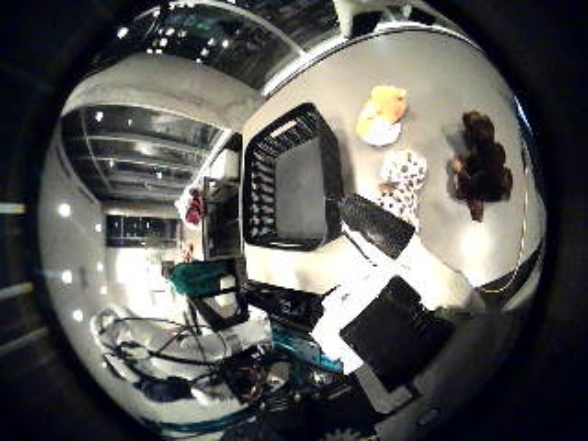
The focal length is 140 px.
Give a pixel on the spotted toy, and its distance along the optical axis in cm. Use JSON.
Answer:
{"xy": [401, 179], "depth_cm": 20.9}

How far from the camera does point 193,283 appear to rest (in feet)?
4.814

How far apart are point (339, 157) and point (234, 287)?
5.160 ft

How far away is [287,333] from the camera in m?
0.384

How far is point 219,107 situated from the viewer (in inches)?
42.58

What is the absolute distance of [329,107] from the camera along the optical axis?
390 mm

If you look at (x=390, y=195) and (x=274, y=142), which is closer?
(x=390, y=195)

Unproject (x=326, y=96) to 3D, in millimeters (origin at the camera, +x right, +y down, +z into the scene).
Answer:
(128, -447, 398)

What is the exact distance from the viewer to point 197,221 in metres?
1.418

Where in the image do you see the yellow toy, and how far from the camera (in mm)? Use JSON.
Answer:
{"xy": [383, 114], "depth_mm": 229}

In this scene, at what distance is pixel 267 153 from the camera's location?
504mm

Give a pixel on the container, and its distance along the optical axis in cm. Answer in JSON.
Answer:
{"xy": [291, 175], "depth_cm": 48.7}

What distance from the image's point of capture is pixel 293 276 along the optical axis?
1.510 feet

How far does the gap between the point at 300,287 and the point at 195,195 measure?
1.616 m

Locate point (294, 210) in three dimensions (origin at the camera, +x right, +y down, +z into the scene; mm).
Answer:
(11, -24, 466)

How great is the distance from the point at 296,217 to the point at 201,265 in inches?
73.74

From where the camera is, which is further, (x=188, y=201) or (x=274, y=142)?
(x=188, y=201)

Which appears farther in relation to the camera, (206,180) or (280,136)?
(206,180)

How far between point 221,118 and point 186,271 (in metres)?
1.922

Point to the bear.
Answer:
(482,157)

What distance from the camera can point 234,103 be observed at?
112.2cm
